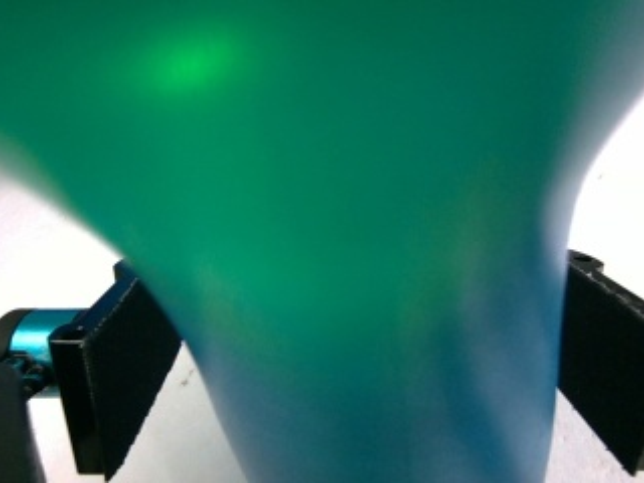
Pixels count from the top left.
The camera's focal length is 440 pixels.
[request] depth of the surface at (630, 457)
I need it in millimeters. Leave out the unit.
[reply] 74
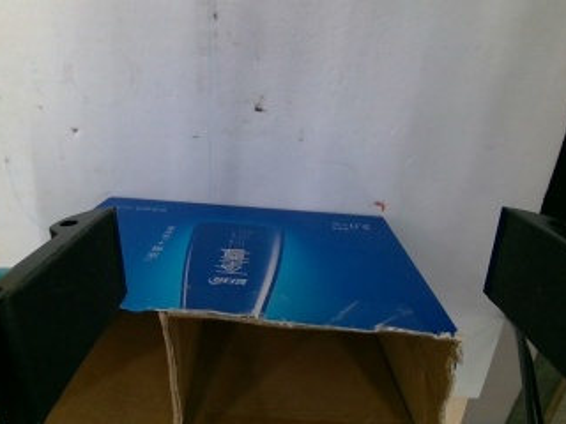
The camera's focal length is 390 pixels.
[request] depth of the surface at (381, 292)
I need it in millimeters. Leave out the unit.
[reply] 227
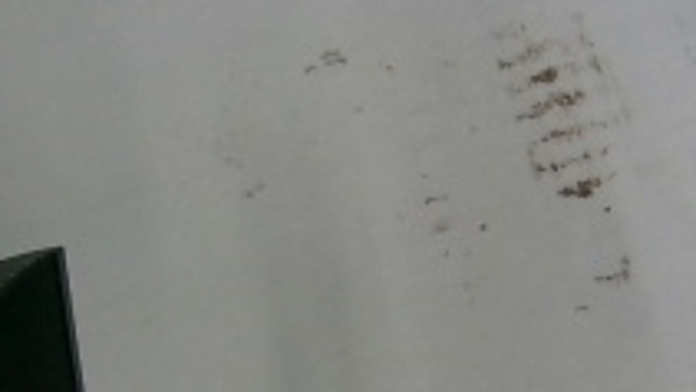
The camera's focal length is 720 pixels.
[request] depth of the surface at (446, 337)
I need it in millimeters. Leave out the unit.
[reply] 249
